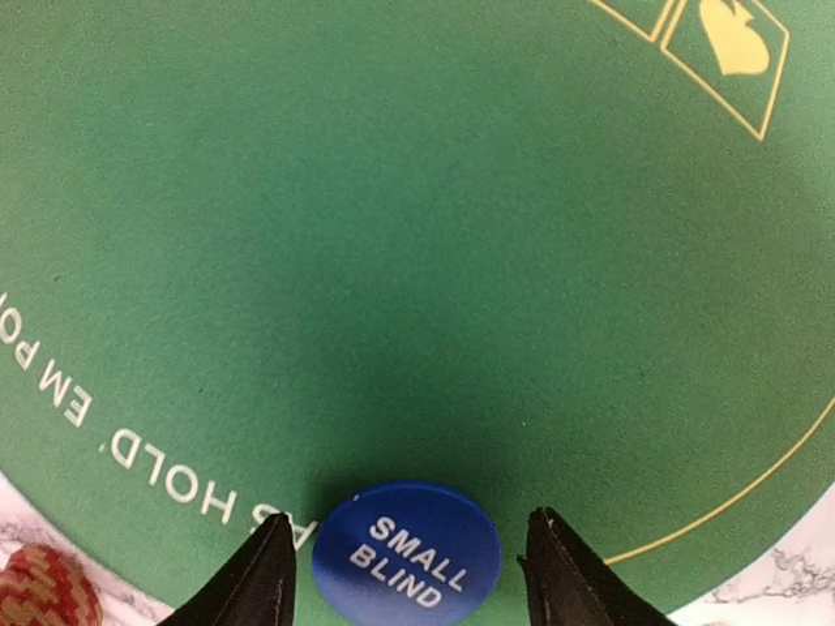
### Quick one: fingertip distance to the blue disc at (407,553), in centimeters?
Close to 1.0cm.

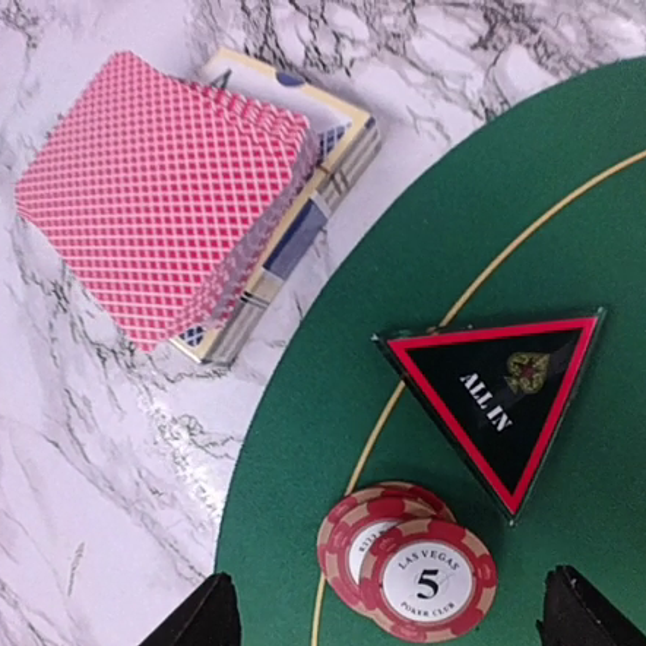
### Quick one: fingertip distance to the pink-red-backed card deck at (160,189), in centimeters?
Close to 12.0cm.

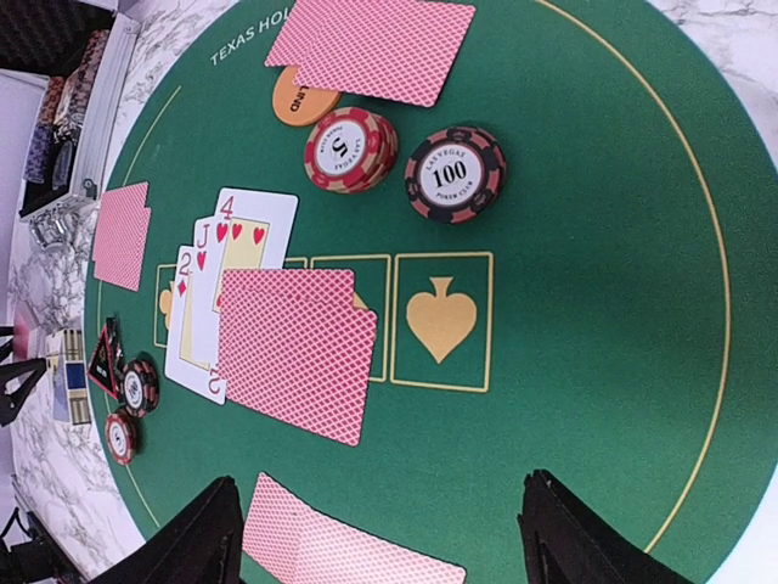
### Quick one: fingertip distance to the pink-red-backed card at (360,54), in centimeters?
Close to 20.2cm.

